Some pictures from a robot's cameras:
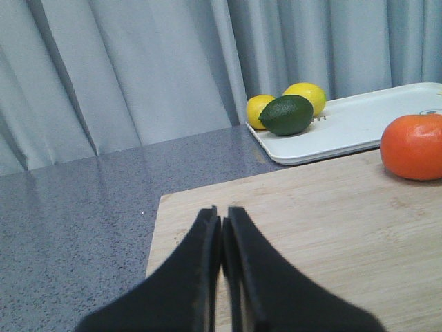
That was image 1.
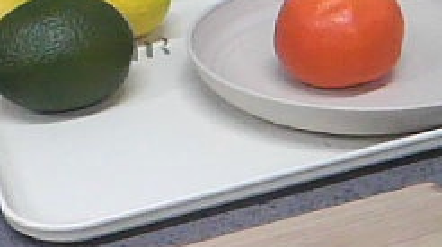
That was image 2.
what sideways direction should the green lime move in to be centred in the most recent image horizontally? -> Right
